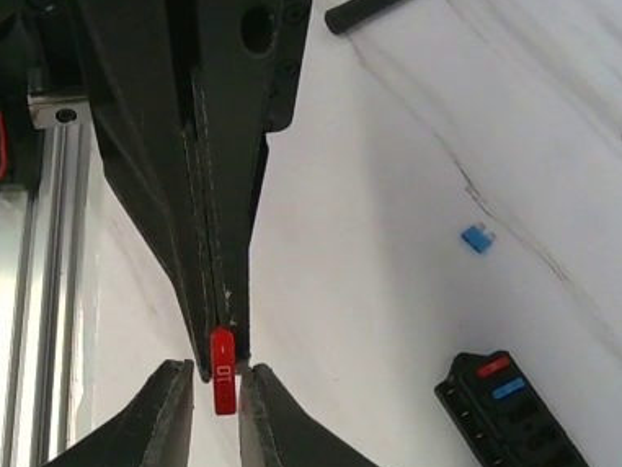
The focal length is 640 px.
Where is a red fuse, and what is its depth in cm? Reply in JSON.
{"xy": [224, 343], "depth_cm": 14.8}
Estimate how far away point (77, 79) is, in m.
0.178
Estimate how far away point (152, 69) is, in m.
0.136
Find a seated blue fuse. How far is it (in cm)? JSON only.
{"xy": [518, 384], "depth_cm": 36.5}
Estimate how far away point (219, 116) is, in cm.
14.1
